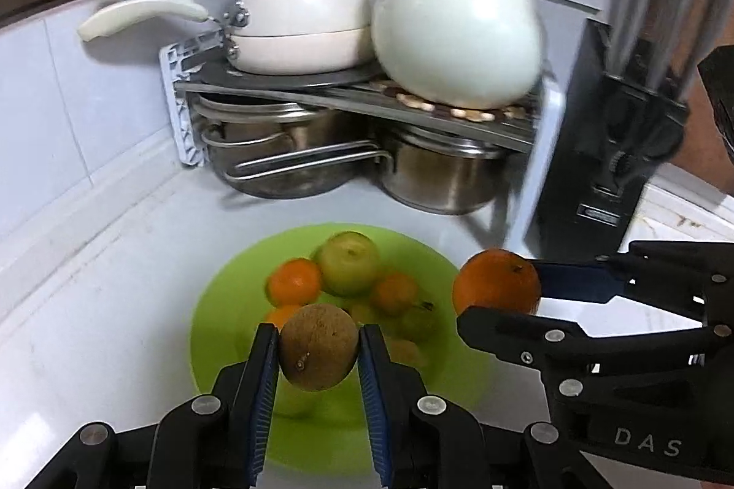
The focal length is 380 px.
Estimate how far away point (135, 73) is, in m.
0.368
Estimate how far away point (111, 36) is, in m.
0.318
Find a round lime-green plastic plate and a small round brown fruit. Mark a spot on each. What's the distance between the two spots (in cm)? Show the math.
Round lime-green plastic plate: pixel (451, 378), depth ≈ 23.2 cm
Small round brown fruit: pixel (318, 347), depth ≈ 10.8 cm
Offset in the image plane ≈ 11.0 cm
Depth offset = 23.2 − 10.8 = 12.4 cm
Straight-line distance = √(offset in the image plane² + depth offset²) = √(11.0² + 12.4²) = 16.6 cm
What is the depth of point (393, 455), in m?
0.068
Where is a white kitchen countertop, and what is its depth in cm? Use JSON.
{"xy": [16, 326], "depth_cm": 27.6}
